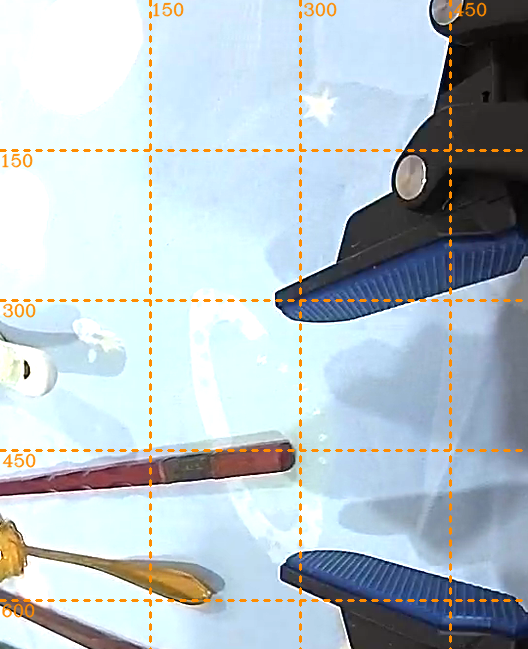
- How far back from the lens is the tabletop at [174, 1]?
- 16.3 cm or so.
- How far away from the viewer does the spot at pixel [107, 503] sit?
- Roughly 18.7 cm.
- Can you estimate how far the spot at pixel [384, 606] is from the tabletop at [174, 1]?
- Around 16.5 cm, point to point.
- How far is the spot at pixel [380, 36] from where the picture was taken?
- The spot at pixel [380, 36] sits about 13.6 cm away.
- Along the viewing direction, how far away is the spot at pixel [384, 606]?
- About 8.4 cm.
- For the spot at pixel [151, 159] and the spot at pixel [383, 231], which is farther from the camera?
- The spot at pixel [151, 159] lies farther out.
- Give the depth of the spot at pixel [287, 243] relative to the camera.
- Roughly 15.2 cm from the viewpoint.
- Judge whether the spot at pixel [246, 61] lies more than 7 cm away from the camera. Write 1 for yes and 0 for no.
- 1
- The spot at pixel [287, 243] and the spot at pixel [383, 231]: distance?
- 5.9 cm or so.
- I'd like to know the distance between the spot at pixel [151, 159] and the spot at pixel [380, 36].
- My estimate is 7.4 cm.
